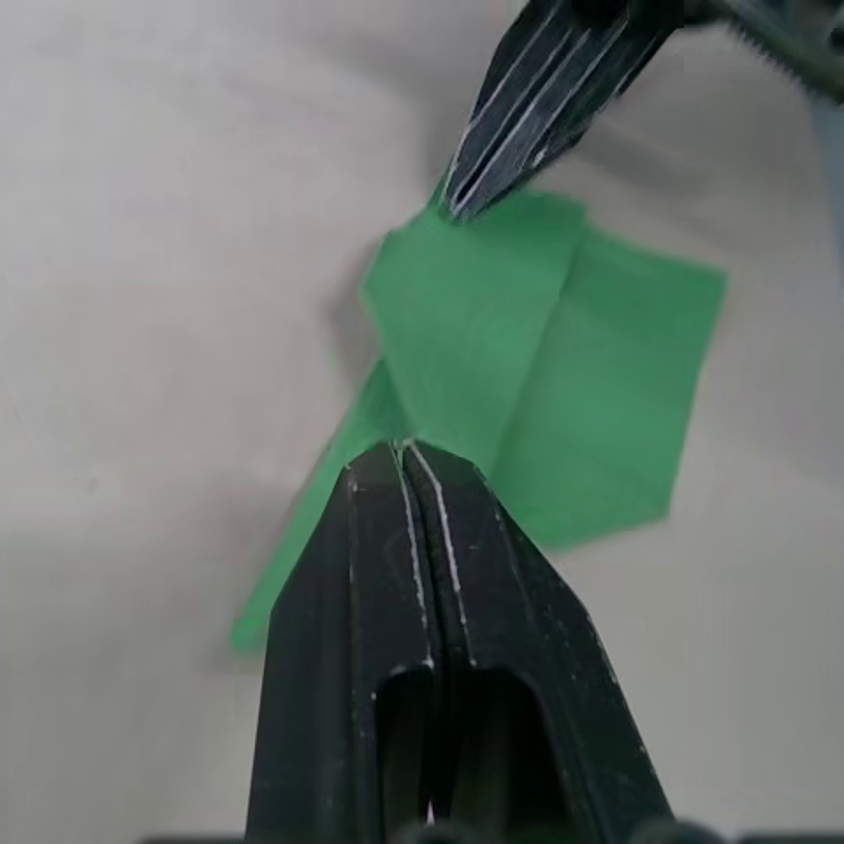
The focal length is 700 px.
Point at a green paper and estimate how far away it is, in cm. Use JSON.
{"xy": [544, 341], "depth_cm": 16.9}
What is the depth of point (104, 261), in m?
0.154
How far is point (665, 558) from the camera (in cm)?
14.7
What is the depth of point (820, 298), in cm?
20.0
